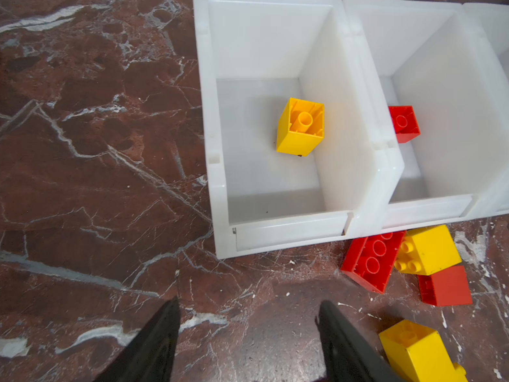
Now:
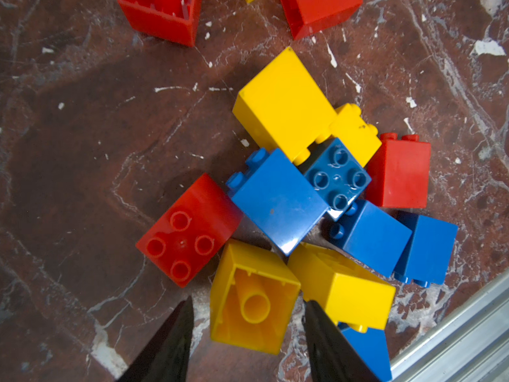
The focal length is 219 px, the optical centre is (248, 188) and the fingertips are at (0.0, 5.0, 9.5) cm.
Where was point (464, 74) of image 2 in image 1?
out of view
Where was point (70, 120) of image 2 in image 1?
[290, 304]
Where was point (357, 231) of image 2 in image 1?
out of view
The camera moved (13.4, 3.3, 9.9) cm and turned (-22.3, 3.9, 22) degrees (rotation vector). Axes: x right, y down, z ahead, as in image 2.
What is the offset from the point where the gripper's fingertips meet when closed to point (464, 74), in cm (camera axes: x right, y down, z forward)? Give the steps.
In image 1: out of view, so can't triangulate
Depth ≈ 15.4 cm
Right of the camera ≈ 15.3 cm
Down from the camera ≈ -7.6 cm
Offset = (right, down, depth) - fingertips = (15.3, -7.6, 15.4) - (0.0, 5.0, 9.5) = (15.3, -12.6, 5.9) cm
Between the fingers? no
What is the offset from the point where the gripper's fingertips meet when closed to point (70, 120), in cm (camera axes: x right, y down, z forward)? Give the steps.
In image 1: (290, 304)
Lens distortion: small
Corrected for the turn = (290, 304) rotated by (22.3, -3.9, -22) degrees = (292, 192)
Parallax in x = 292 - 70 = 222 px
Pixels from centre = 292 - 248 = 44 px
Depth = (focal length × move right - pixels from centre × move ahead) / parallax = (219 × 13.4 - 44 × 9.9) / 222 = (2934.6 - 435.6) / 222 = 2499 / 222 = 11.3 cm
Right of the camera ≈ -9.2 cm
Down from the camera ≈ -3.3 cm
Offset = (right, down, depth) - fingertips = (-9.2, -3.3, 11.3) - (0.0, 5.0, 9.5) = (-9.2, -8.3, 1.8) cm
Between the fingers? no
